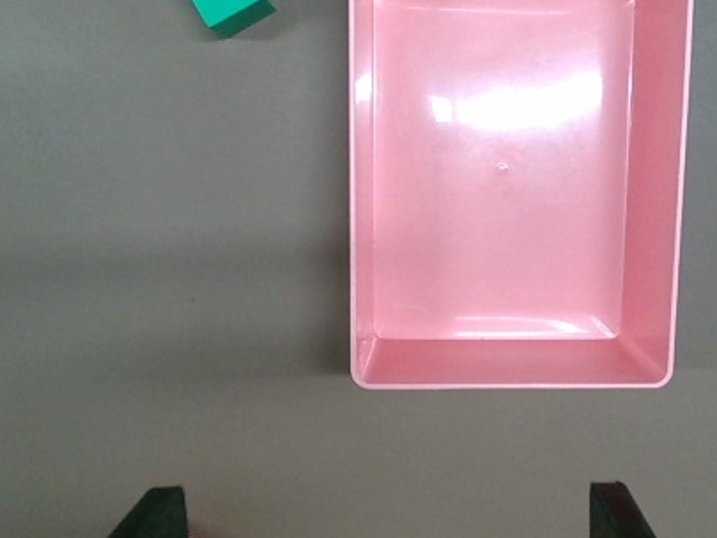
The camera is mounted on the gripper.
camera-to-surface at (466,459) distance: 61.7 centimetres.
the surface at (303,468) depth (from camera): 63.2 centimetres.
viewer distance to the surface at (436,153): 57.2 centimetres.
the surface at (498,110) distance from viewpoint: 56.1 centimetres.
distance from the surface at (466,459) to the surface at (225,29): 42.0 centimetres.
